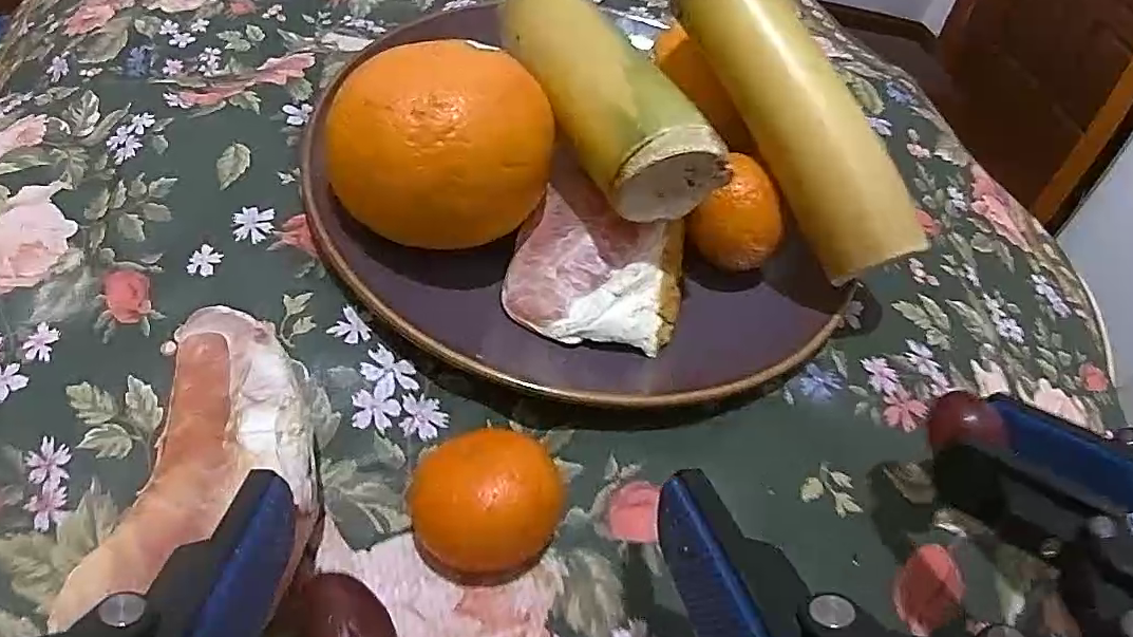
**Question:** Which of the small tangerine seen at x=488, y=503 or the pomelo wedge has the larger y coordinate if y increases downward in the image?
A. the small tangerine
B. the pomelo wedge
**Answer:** A

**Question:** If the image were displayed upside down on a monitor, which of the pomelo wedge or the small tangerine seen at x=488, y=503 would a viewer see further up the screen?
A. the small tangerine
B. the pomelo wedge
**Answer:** A

